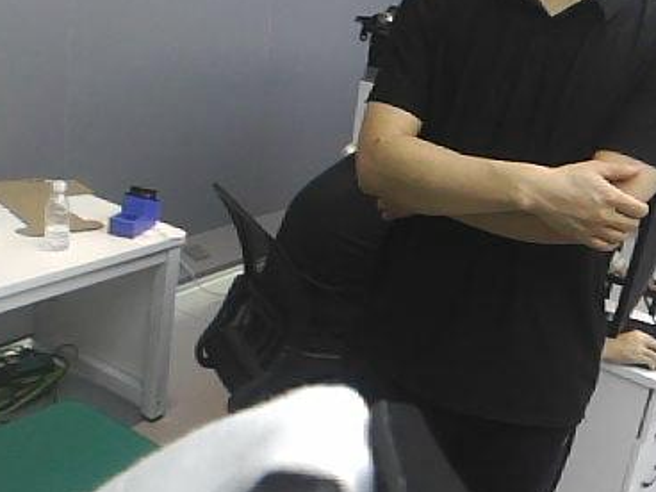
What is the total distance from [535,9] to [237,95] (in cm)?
250.3

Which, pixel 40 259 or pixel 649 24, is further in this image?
pixel 40 259

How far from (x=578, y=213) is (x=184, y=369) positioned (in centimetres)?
215.1

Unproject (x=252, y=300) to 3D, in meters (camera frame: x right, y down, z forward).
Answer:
(-0.191, 0.137, 2.230)

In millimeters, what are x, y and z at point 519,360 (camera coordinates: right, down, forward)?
(277, 166, 1270)

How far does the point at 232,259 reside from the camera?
3.810 m

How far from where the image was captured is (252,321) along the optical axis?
223.0 cm

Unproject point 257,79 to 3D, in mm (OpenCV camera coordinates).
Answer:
(-291, -691, 3644)

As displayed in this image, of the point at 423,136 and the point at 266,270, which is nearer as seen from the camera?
the point at 423,136

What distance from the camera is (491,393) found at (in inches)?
50.99

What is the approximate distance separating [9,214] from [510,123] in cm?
177.9

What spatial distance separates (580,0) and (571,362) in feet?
1.674

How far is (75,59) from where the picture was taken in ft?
9.462

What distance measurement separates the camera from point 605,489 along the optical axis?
2175 mm

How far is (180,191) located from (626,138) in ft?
8.463

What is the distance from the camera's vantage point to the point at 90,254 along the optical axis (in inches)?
93.27

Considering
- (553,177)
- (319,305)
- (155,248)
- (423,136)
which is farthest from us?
(155,248)

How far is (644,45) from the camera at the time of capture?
1144 mm

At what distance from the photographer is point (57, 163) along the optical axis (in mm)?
2974

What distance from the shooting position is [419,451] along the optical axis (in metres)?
0.102

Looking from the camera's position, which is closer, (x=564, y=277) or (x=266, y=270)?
(x=564, y=277)

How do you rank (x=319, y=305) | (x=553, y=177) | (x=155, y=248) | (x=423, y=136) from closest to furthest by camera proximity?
(x=553, y=177) < (x=423, y=136) < (x=319, y=305) < (x=155, y=248)

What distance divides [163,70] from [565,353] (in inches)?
90.37
